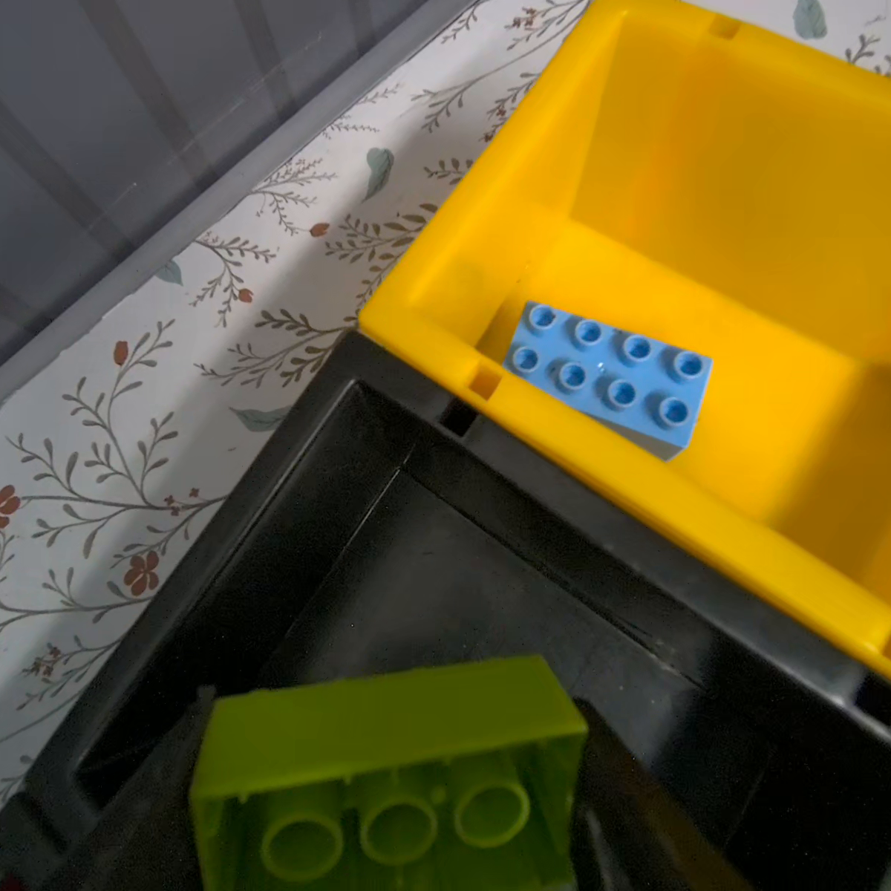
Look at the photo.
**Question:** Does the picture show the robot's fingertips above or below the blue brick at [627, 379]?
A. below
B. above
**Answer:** A.

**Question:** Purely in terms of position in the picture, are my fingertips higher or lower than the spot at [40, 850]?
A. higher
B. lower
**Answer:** A.

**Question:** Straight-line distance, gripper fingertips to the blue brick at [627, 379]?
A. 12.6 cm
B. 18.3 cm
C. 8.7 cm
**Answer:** A.

